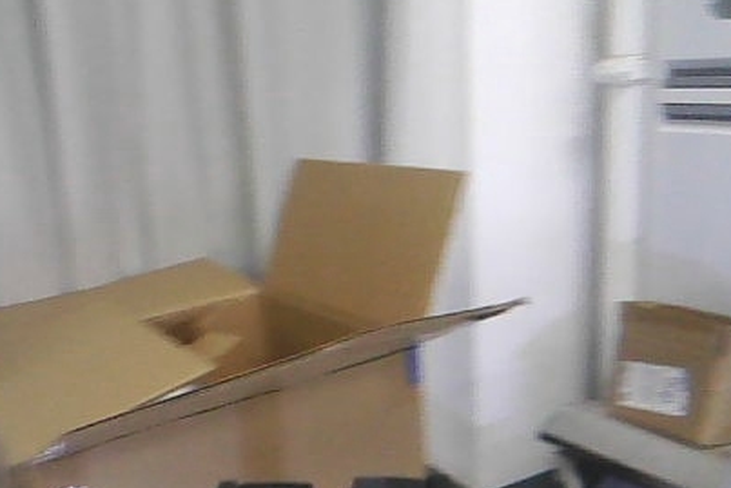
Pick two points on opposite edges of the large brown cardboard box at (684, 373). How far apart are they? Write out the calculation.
True size ≈ 20.6 cm
Opposite edges: (673, 437), (695, 310)
Size in pixels = sqrt((695 - 673)^2 + (437 - 310)^2) = 129 px
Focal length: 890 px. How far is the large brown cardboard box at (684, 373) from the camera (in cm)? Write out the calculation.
Depth = focal length * true size / size in pixels = 890 * 20.6 / 129 = 142.1 cm
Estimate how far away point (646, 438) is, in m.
1.455
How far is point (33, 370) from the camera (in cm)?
110.2
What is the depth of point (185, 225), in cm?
158.3
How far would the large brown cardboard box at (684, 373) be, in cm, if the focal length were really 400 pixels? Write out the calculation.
Depth = focal length * true size / size in pixels = 400 * 20.6 / 129 = 63.9 cm
